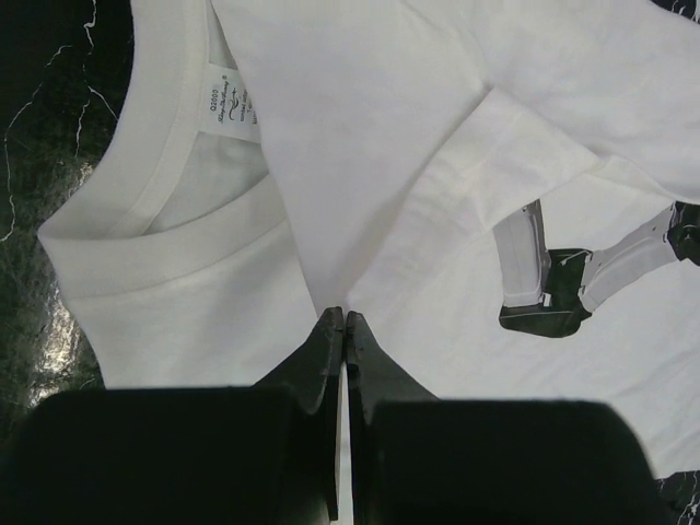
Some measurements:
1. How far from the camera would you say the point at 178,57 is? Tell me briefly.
The point at 178,57 is at a depth of 17.9 centimeters.
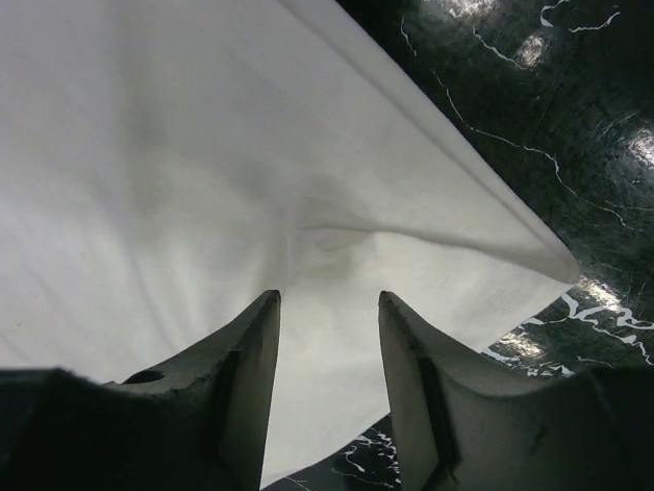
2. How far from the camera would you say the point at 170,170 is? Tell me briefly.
The point at 170,170 is at a depth of 16.0 centimeters.
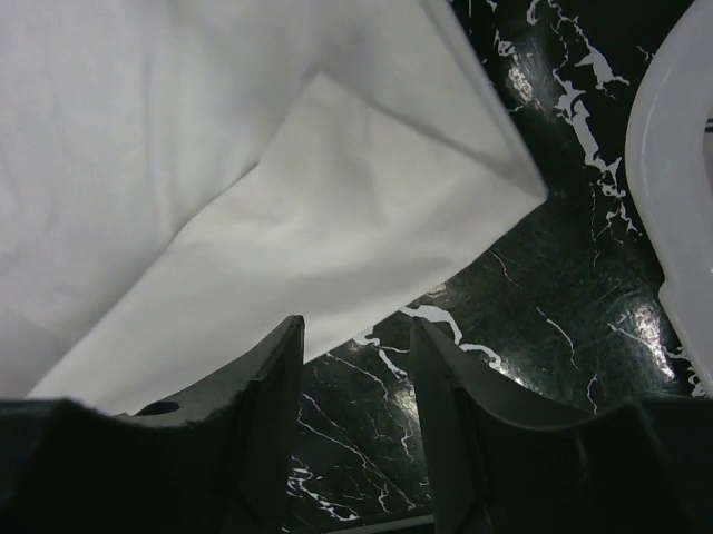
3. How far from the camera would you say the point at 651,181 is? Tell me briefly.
The point at 651,181 is at a depth of 9.5 centimeters.
